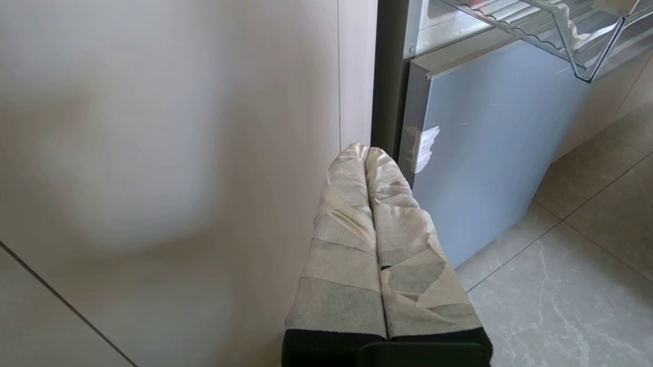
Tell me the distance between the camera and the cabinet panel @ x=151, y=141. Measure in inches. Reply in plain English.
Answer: The cabinet panel @ x=151, y=141 appears at a camera distance of 17.0 inches.
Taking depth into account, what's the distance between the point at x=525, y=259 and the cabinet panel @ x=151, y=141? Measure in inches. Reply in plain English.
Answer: The vector from the point at x=525, y=259 to the cabinet panel @ x=151, y=141 has a length of 46.4 inches.
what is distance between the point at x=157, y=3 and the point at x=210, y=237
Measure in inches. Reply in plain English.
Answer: The Euclidean distance from the point at x=157, y=3 to the point at x=210, y=237 measures 13.3 inches.
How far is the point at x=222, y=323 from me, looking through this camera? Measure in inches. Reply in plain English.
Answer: The point at x=222, y=323 appears at a camera distance of 29.4 inches.
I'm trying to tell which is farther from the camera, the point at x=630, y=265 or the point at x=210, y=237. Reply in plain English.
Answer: Of the pair the point at x=630, y=265 and the point at x=210, y=237, the one farther out is the point at x=630, y=265.
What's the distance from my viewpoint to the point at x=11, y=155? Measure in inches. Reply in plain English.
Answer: Measured from the camera, the point at x=11, y=155 is 14.0 inches away.
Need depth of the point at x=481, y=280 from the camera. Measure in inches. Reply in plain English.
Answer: The distance between the lens and the point at x=481, y=280 is 45.7 inches.
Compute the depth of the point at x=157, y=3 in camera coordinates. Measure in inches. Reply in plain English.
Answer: Seen from the camera, the point at x=157, y=3 lies at a depth of 13.9 inches.
